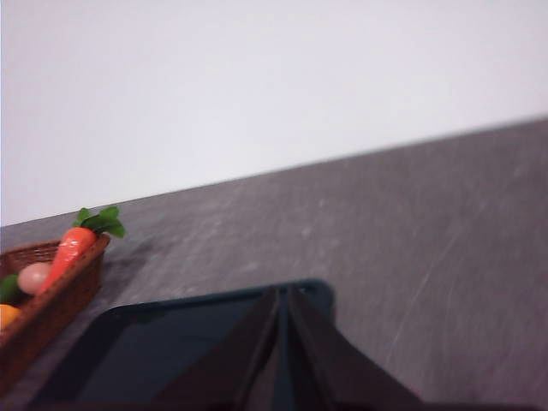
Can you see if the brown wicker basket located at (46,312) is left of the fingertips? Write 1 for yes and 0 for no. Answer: 1
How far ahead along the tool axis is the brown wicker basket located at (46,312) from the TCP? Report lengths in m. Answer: The axial distance from the jaws to the brown wicker basket located at (46,312) is 0.229 m.
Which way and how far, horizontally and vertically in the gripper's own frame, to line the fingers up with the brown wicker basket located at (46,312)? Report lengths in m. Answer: In the end effector's frame, pointing the fingers straight at the brown wicker basket located at (46,312) calls for a shift of 0.242 m left and 0.177 m down.
